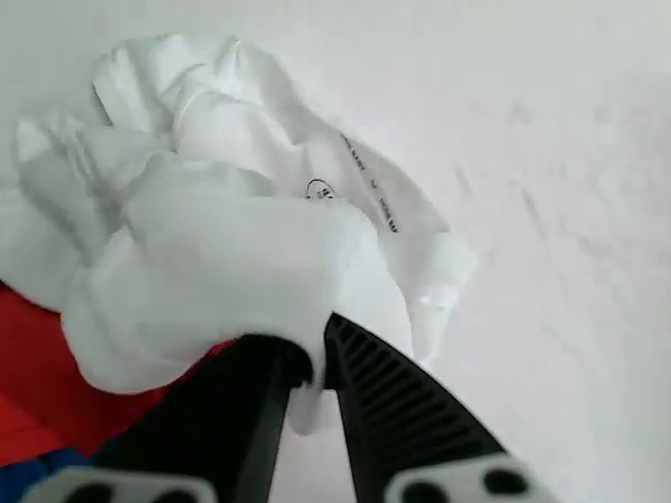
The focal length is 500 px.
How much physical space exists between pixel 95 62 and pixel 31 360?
18.3cm

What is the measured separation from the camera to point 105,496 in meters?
0.08

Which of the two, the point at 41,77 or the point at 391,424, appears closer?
the point at 391,424

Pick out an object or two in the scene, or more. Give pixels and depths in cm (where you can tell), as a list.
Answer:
- crumpled white shirt [232, 238]
- red garment [29, 361]: 26.8 cm

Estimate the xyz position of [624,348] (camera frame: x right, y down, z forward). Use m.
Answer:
(0.152, 0.051, 0.265)

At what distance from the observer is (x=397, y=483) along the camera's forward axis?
0.260 feet

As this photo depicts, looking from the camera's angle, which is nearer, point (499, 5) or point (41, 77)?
point (499, 5)

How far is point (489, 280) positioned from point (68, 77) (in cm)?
28.6

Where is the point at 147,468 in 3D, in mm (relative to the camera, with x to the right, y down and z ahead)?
(-31, 36, 84)

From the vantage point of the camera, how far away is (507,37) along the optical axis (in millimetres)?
269

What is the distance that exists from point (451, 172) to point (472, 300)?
2.82 inches

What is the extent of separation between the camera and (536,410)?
0.28m

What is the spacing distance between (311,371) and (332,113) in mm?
185

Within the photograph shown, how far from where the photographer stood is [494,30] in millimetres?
270

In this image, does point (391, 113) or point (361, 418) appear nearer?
point (361, 418)

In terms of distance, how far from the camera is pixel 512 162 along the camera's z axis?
0.890 ft

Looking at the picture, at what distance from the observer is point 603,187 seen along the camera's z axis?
10.35 inches

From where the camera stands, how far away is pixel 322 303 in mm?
145
